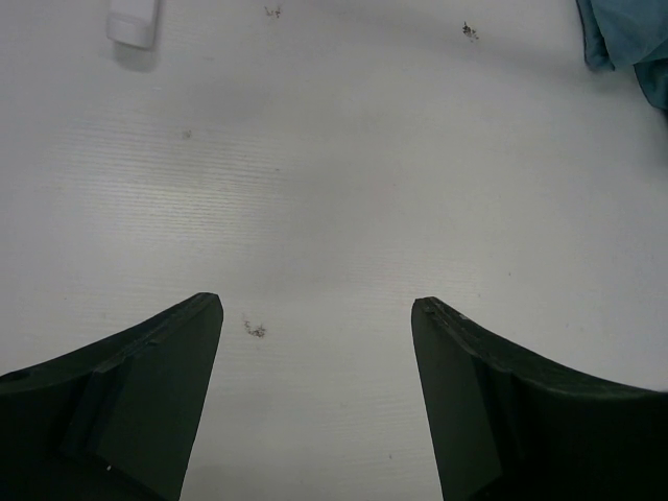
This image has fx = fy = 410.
- Determine whether the point at (x=146, y=100) or the point at (x=174, y=470) is closer to the camera.
- The point at (x=174, y=470).
- Please determine how far apart the point at (x=320, y=463) and the point at (x=177, y=242) are. Use centimetres.
- Roughly 19.9 centimetres.
- How far is it from the point at (x=123, y=171) over to the point at (x=146, y=100), in centimetres?
- Roughly 5.9 centimetres.
- How far is the point at (x=177, y=242) from where the picture was taken, in centimetres?
- Roughly 30.3 centimetres.
- Is the point at (x=124, y=81) in excess of 10 centimetres from the lens? True or false?
- True.
- Is the point at (x=317, y=474) less than 20 centimetres from the camera? True or false?
- False.
- Checking: how far is the point at (x=124, y=81) from the point at (x=317, y=474), in centimetres?
- Roughly 33.3 centimetres.
- camera to the point at (x=320, y=463) distance pls
Use centimetres.
- Roughly 30.9 centimetres.
